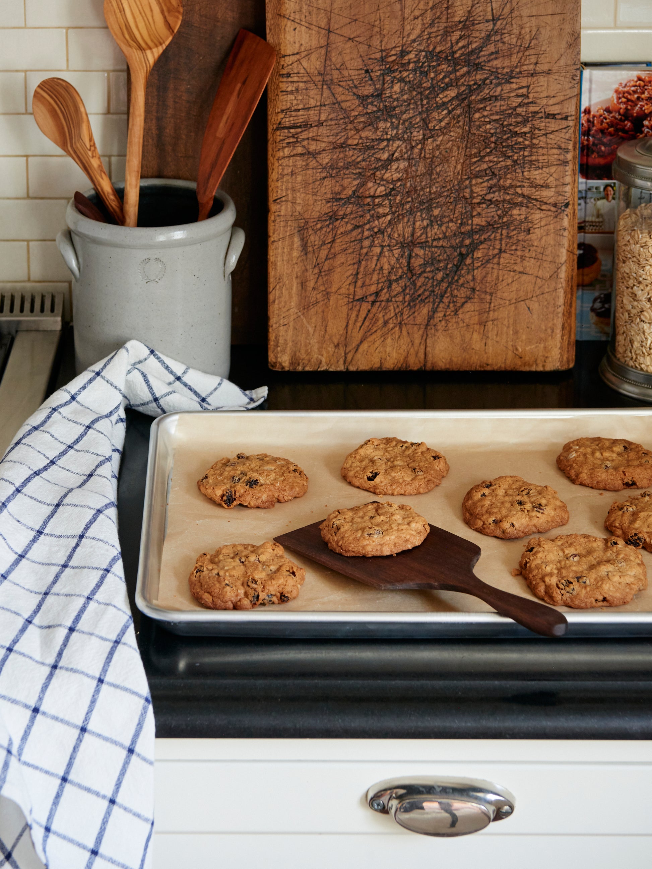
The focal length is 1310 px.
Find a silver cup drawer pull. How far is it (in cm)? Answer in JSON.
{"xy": [442, 803], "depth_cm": 87.8}
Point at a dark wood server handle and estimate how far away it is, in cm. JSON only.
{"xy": [513, 606], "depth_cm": 87.7}
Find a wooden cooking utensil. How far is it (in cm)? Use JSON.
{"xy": [428, 572], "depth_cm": 93.3}
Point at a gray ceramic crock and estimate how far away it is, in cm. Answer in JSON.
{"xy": [155, 277], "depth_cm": 113.5}
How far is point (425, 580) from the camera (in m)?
0.925
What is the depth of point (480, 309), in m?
1.270
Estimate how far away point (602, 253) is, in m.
1.325
